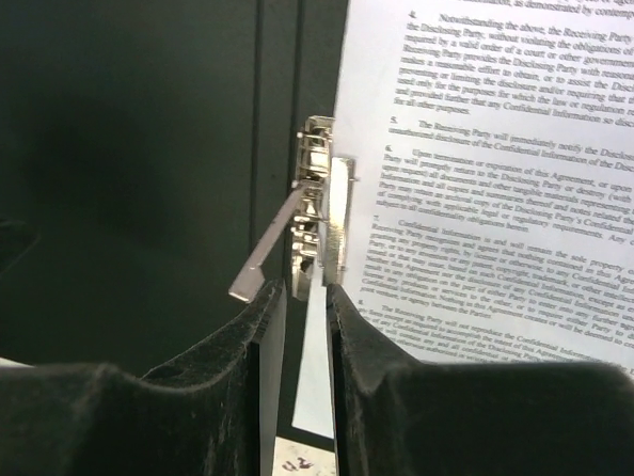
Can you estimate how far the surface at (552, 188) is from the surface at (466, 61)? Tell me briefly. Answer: Somewhere around 67 mm.
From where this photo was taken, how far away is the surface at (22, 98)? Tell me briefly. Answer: Roughly 240 mm.
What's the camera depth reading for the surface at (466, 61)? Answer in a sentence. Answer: That's 173 mm.
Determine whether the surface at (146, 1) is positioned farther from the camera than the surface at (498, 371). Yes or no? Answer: Yes.
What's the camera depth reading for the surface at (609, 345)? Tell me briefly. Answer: 199 mm or so.
